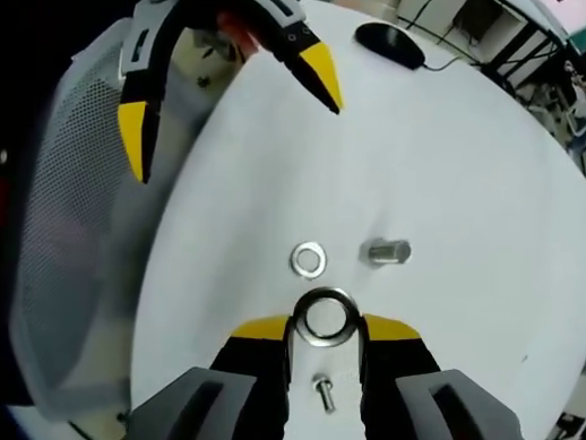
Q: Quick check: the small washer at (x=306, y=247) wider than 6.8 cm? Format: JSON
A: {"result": false}
